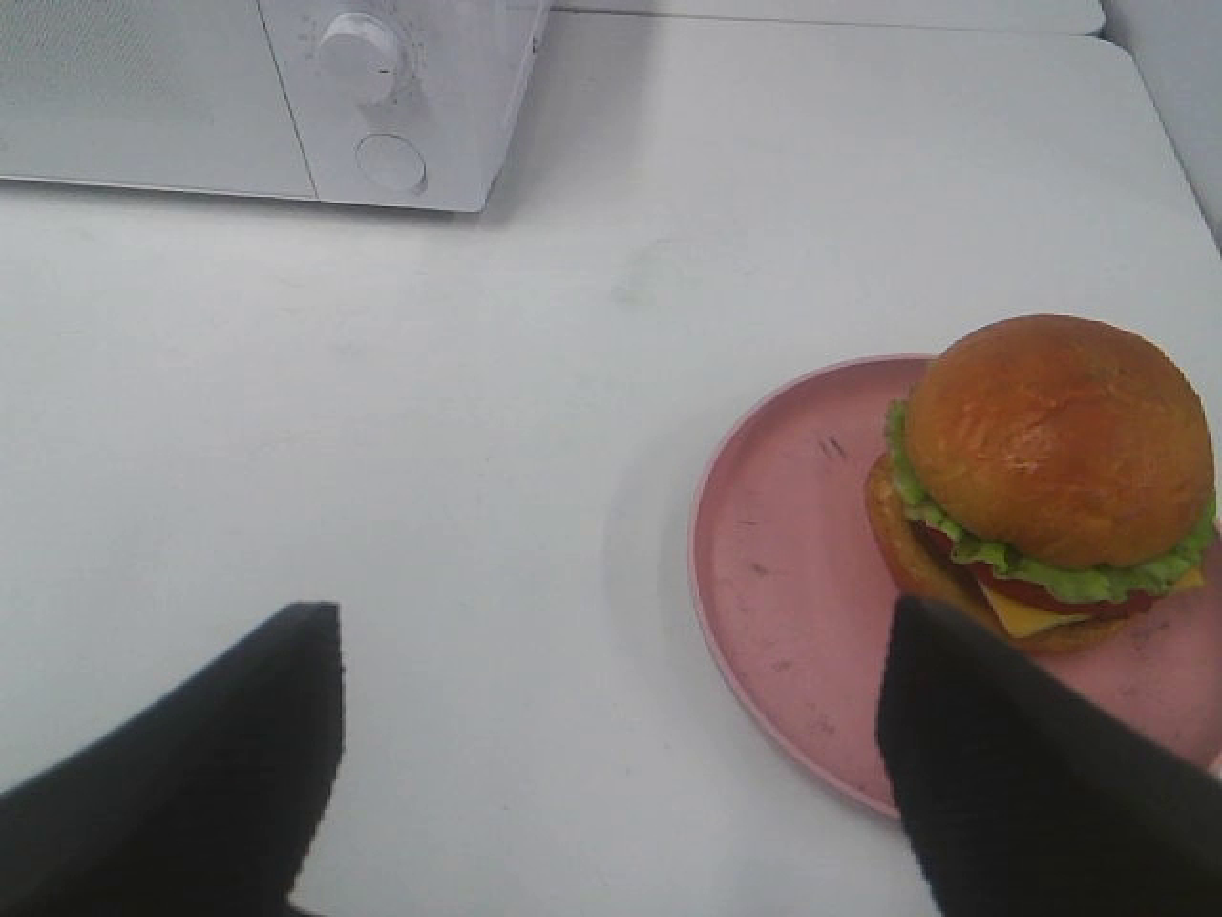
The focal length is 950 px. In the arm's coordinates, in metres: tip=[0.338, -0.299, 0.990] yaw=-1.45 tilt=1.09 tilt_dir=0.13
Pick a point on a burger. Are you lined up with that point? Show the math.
Burger: pixel (1053, 480)
Where the gripper would land if lowered straight down: below the image
Error right in the image ≈ 0.135 m
Error up in the image ≈ 0.121 m
Image right, in the arm's axes = (cos(yaw), sin(yaw)) = (cos(-1.45), sin(-1.45)) = (0.121, -0.993)
Image up, in the arm's axes = (-sin(yaw), cos(yaw)) = (0.993, 0.121)
Move = error right · image right + error up · image up = 0.135 · (0.121, -0.993) + 0.121 · (0.993, 0.121) = (0.136, -0.119) m
Target = tip + move = (0.338, -0.299) + (0.136, -0.119) = (0.474, -0.418) m
Distance to move = √(0.136² + (-0.119)²) = 0.181 m
Lined up (within 0.02 m)? 0.181 ≥ 0.02, so no
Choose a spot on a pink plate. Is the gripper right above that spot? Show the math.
Pink plate: pixel (781, 572)
Where the gripper would land if lowered straight down: below the image
Error right in the image ≈ 0.071 m
Error up in the image ≈ 0.151 m
Image right, in the arm's axes = (cos(yaw), sin(yaw)) = (cos(-1.45), sin(-1.45)) = (0.121, -0.993)
Image up, in the arm's axes = (-sin(yaw), cos(yaw)) = (0.993, 0.121)
Move = error right · image right + error up · image up = 0.071 · (0.121, -0.993) + 0.151 · (0.993, 0.121) = (0.159, -0.052) m
Target = tip + move = (0.338, -0.299) + (0.159, -0.052) = (0.497, -0.351) m
Distance to move = √(0.159² + (-0.052)²) = 0.167 m
Lined up (within 0.02 m)? 0.167 ≥ 0.02, so no
